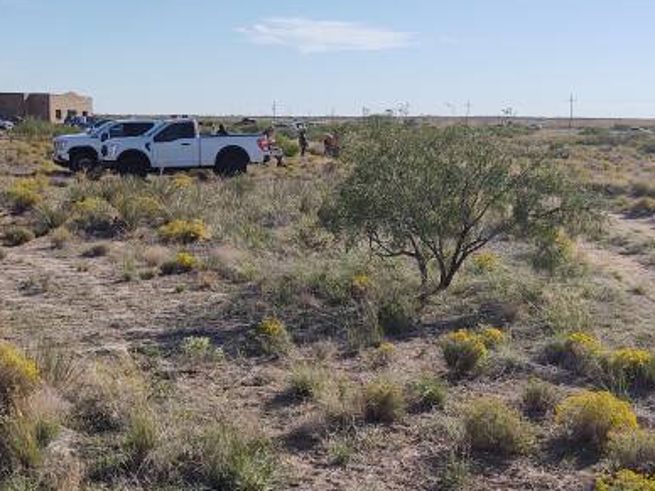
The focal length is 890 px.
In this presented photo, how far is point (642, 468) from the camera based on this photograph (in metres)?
6.37

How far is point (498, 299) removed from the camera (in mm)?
11606

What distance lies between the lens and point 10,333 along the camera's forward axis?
30.8 ft

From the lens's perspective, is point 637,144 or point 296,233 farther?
point 637,144

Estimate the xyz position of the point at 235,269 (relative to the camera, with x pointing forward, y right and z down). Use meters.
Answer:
(13.02, -1.36, 0.35)

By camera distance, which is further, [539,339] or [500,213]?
[500,213]

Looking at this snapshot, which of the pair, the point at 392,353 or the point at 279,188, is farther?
the point at 279,188

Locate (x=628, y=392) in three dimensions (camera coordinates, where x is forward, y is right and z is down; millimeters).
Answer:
(8227, 2754, 1349)

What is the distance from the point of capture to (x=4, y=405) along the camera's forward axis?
6896 mm

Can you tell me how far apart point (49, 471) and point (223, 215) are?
12898mm

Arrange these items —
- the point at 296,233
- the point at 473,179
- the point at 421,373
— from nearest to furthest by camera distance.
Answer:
the point at 421,373 → the point at 473,179 → the point at 296,233

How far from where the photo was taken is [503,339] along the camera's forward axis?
32.1 ft

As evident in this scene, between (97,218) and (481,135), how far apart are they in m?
8.26

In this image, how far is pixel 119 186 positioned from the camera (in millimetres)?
20906

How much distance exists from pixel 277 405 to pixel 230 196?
14136mm

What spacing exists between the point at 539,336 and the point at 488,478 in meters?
3.94

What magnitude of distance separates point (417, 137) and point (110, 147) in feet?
52.8

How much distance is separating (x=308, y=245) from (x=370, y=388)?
813 cm

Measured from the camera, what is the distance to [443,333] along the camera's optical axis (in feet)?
33.8

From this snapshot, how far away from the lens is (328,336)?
993 cm

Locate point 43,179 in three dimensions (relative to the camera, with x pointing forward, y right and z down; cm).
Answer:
(2547, -829, -191)

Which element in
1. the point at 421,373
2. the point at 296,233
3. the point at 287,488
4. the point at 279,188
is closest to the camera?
the point at 287,488

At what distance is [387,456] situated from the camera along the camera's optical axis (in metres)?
6.63
